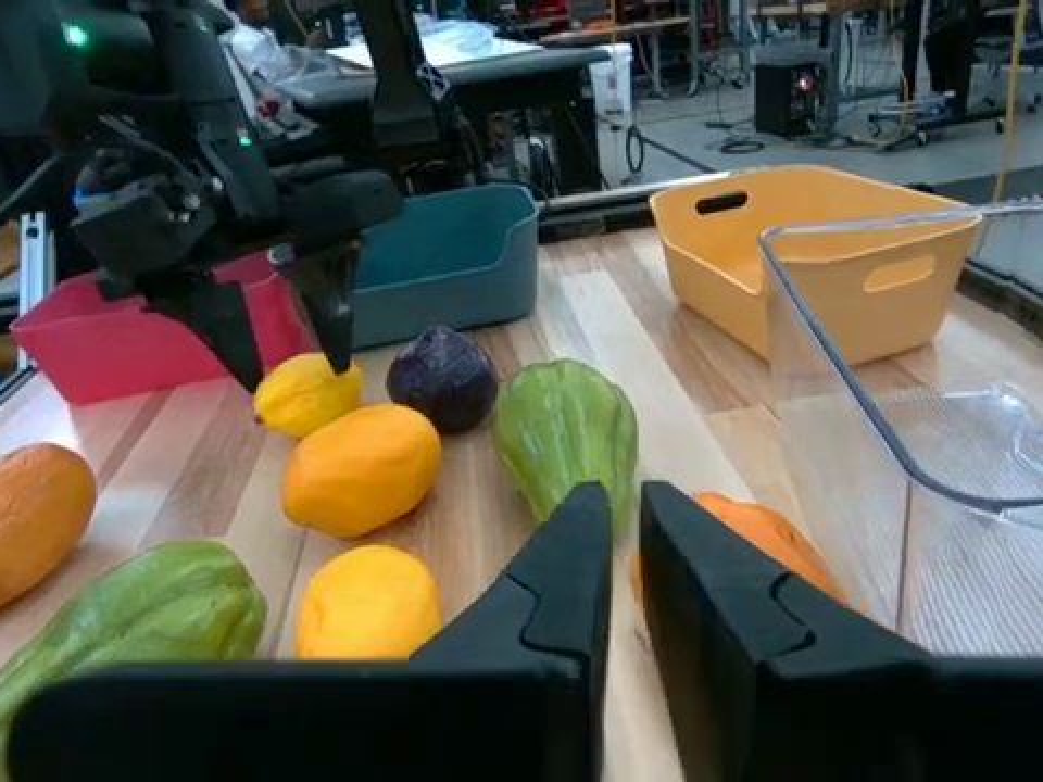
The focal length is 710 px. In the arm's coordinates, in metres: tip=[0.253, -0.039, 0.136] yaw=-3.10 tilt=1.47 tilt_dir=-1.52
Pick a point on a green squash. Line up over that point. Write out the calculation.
Green squash: at (563, 413)
Where the gripper would land: below the image
Error right in the image: about -0.018 m
Error up in the image: about 0.203 m
Image right, in the arm's axes = (cos(yaw), sin(yaw)) = (cos(-3.10), sin(-3.10)) = (-0.999, -0.042)
Image up, in the arm's axes = (-sin(yaw), cos(yaw)) = (0.042, -0.999)
Move = error right * image right + error up * image up = -0.018 * (-0.999, -0.042) + 0.203 * (0.042, -0.999) = (0.027, -0.202) m
Target = tip + move = (0.253, -0.039) + (0.027, -0.202) = (0.280, -0.241) m
Distance to move = sqrt(0.027^2 + (-0.202)^2) = 0.204 m
Lined up before moving (within 0.02 m)? 0.204 >= 0.02, so no
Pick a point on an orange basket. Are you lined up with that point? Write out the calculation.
Orange basket: at (874, 274)
Where the gripper would land: below the image
Error right in the image: about 0.157 m
Error up in the image: about 0.289 m
Image right, in the arm's axes = (cos(yaw), sin(yaw)) = (cos(-3.10), sin(-3.10)) = (-0.999, -0.042)
Image up, in the arm's axes = (-sin(yaw), cos(yaw)) = (0.042, -0.999)
Move = error right * image right + error up * image up = 0.157 * (-0.999, -0.042) + 0.289 * (0.042, -0.999) = (-0.145, -0.295) m
Target = tip + move = (0.253, -0.039) + (-0.145, -0.295) = (0.108, -0.334) m
Distance to move = sqrt((-0.145)^2 + (-0.295)^2) = 0.329 m
Lined up (within 0.02 m)? 0.329 >= 0.02, so no
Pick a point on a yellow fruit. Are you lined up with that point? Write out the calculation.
Yellow fruit: at (370, 604)
Where the gripper would land: below the image
Error right in the image: about -0.084 m
Error up in the image: about 0.093 m
Image right, in the arm's axes = (cos(yaw), sin(yaw)) = (cos(-3.10), sin(-3.10)) = (-0.999, -0.042)
Image up, in the arm's axes = (-sin(yaw), cos(yaw)) = (0.042, -0.999)
Move = error right * image right + error up * image up = -0.084 * (-0.999, -0.042) + 0.093 * (0.042, -0.999) = (0.088, -0.089) m
Target = tip + move = (0.253, -0.039) + (0.088, -0.089) = (0.341, -0.128) m
Distance to move = sqrt(0.088^2 + (-0.089)^2) = 0.125 m
Lined up (within 0.02 m)? 0.125 >= 0.02, so no
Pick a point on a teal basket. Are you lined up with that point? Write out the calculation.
Teal basket: at (457, 294)
Where the gripper would land: below the image
Error right in the image: about -0.098 m
Error up in the image: about 0.421 m
Image right, in the arm's axes = (cos(yaw), sin(yaw)) = (cos(-3.10), sin(-3.10)) = (-0.999, -0.042)
Image up, in the arm's axes = (-sin(yaw), cos(yaw)) = (0.042, -0.999)
Move = error right * image right + error up * image up = -0.098 * (-0.999, -0.042) + 0.421 * (0.042, -0.999) = (0.116, -0.416) m
Target = tip + move = (0.253, -0.039) + (0.116, -0.416) = (0.369, -0.455) m
Distance to move = sqrt(0.116^2 + (-0.416)^2) = 0.432 m
Lined up (within 0.02 m)? 0.432 >= 0.02, so no
